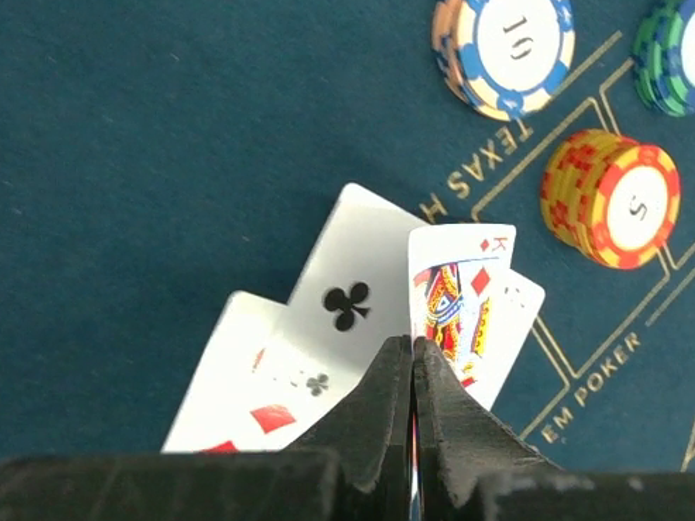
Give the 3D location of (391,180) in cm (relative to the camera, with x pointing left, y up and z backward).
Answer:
(-1.3, 2.3, -17.4)

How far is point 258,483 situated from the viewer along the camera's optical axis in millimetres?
34

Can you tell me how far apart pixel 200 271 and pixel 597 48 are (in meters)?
0.142

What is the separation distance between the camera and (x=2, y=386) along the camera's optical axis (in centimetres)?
14.8

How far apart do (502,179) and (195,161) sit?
9.3 cm

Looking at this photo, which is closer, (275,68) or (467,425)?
(467,425)

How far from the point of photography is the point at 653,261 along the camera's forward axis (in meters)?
0.230

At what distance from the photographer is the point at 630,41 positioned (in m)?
0.197

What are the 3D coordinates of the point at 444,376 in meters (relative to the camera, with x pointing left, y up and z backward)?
(-0.018, -0.021, -0.111)

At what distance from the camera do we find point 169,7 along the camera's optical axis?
141 mm

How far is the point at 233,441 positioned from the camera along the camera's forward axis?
0.574 feet

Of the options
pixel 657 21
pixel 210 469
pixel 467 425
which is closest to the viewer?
pixel 210 469

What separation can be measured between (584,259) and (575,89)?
6.1cm

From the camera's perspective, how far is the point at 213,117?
0.151 meters

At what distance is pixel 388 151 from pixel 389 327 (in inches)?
2.07

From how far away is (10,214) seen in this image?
0.140m

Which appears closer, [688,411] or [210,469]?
[210,469]

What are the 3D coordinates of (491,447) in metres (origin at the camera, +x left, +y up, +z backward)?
(-0.019, -0.025, -0.079)

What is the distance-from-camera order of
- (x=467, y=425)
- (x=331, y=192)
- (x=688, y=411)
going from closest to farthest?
(x=467, y=425), (x=331, y=192), (x=688, y=411)

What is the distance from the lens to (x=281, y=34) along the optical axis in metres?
0.153

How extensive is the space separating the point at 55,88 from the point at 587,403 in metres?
0.208

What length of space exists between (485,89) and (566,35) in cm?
3.1
